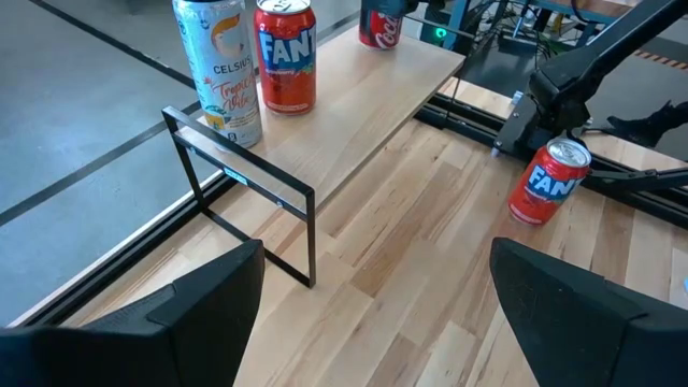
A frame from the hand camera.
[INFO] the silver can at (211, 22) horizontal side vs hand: Left
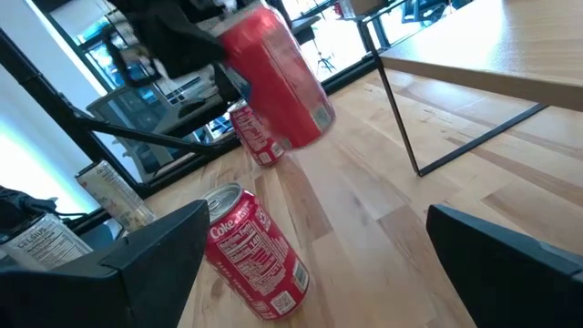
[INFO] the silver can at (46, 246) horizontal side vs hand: Left
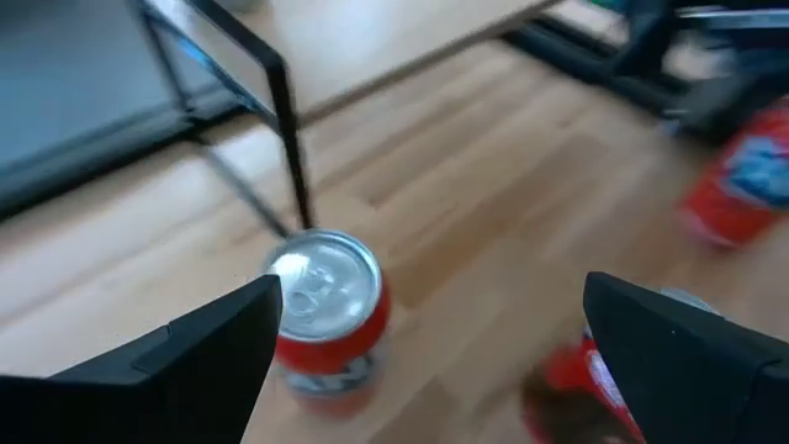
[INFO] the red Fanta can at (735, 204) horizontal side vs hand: Right
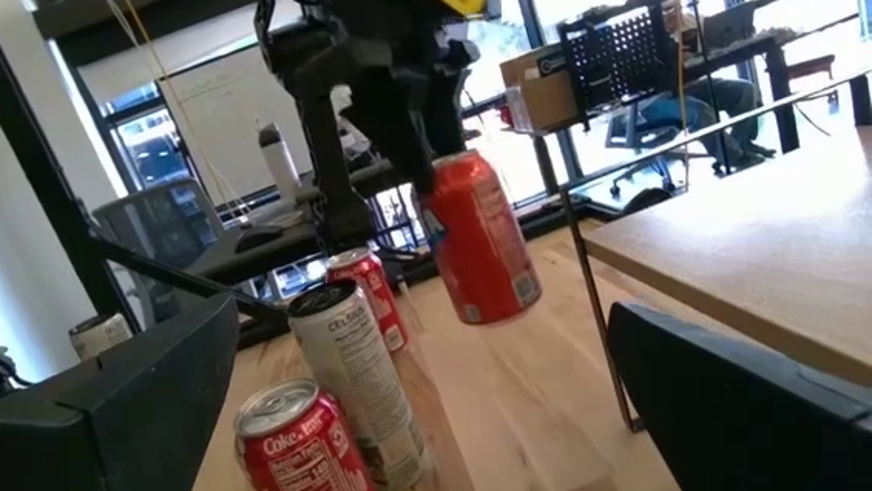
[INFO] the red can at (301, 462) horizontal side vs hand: Left
